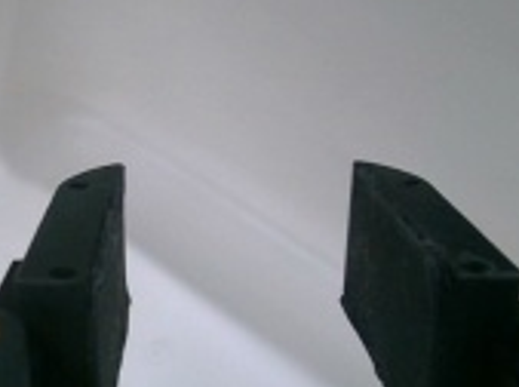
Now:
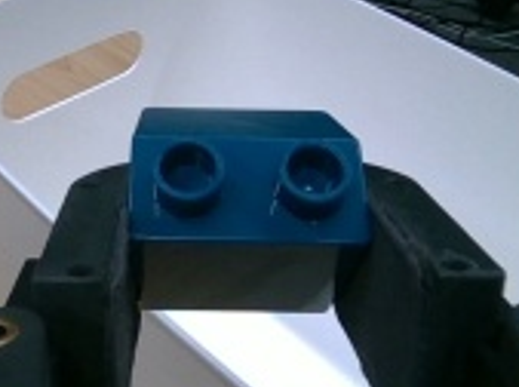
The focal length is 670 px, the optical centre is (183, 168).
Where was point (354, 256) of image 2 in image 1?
on the gripper
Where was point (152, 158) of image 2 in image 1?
moved
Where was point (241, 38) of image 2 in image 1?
out of view
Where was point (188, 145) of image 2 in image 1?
moved
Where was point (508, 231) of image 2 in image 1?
[476, 171]
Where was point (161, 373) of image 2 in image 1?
out of view
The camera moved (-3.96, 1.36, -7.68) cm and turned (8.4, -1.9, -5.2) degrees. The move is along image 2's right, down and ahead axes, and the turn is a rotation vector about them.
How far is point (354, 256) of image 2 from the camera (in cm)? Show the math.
Match in image 1: it moves with the camera, so can't triangulate
Depth by eye ≈ 8.9 cm
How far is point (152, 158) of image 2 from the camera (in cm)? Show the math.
Match in image 1: it moved, so can't triangulate
Depth by eye ≈ 9.2 cm
